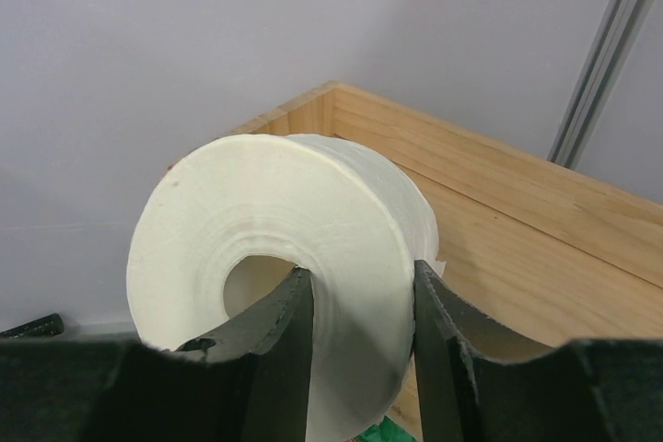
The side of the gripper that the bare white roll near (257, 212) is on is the left.
